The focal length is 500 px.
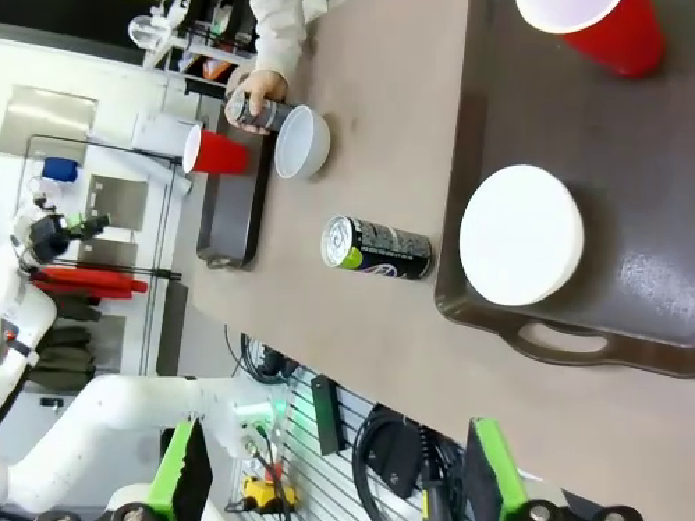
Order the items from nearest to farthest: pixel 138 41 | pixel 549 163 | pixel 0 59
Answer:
pixel 549 163 → pixel 138 41 → pixel 0 59

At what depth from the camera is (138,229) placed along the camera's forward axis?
4400mm

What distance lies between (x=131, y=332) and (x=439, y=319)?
13.763 ft

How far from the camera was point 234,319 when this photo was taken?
3.141 feet

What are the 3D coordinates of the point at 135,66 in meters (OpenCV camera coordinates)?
(-1.978, -1.873, 4.282)

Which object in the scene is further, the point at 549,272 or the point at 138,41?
the point at 138,41

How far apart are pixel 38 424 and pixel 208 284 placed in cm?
396.1

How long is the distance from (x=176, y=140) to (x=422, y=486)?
4.20 meters

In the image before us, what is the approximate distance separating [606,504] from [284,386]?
0.79 meters

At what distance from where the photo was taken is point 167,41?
3045mm

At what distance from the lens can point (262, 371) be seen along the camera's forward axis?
1.07m

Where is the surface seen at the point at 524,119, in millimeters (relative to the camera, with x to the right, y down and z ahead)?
(172, -138, 461)

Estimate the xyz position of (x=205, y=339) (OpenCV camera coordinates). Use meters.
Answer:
(-1.088, 0.599, 3.747)

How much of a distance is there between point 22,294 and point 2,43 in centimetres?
421.8

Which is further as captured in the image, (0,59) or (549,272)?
(0,59)

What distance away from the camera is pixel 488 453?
116 mm

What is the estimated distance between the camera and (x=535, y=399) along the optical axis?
0.41 meters

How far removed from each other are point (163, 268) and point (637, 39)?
4.60m

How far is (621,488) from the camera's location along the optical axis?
0.33m

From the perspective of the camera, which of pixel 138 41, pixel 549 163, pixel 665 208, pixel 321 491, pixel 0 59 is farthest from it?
pixel 0 59

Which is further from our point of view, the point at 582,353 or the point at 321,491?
the point at 321,491

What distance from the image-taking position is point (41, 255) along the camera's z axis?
35.37 inches

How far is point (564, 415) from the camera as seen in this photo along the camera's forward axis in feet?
1.27
